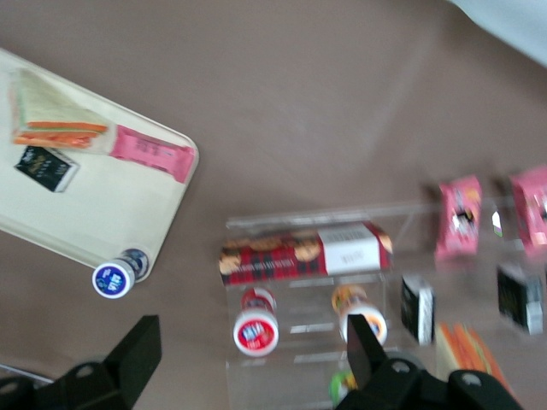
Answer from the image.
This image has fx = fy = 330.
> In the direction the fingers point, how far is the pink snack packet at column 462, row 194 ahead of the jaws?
It's 33.8 cm.
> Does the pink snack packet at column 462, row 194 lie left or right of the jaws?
Right, as far as I can tell.
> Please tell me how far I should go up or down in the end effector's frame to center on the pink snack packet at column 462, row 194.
2.7 cm up relative to the gripper axis.
